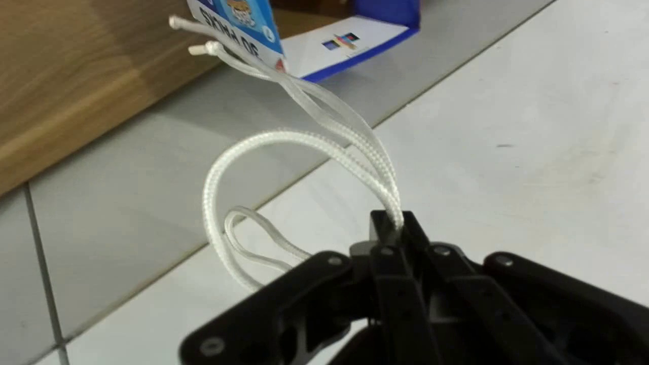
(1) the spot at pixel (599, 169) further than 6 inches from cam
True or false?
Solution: True
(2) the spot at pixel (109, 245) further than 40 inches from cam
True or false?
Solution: False
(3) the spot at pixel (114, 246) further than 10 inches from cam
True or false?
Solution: True
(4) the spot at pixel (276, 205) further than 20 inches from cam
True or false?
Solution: False
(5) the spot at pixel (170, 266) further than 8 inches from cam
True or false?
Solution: True
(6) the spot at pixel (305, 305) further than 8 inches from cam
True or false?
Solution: False
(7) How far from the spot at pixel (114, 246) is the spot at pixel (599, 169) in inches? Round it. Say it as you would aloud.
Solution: Twenty inches
